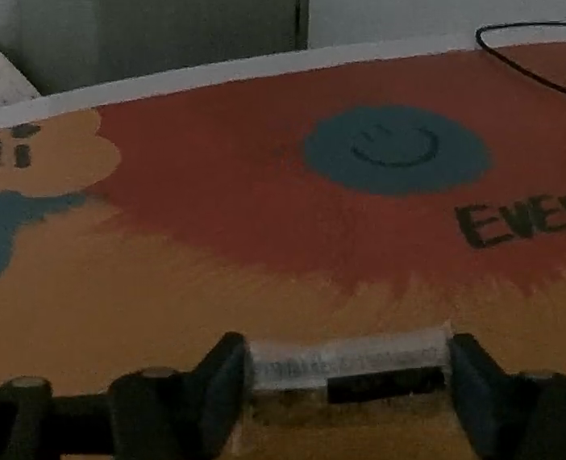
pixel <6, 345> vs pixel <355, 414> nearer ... pixel <355, 414>
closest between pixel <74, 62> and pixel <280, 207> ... pixel <280, 207>
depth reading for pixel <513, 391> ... 0.105 metres
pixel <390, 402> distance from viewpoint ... 0.135 metres
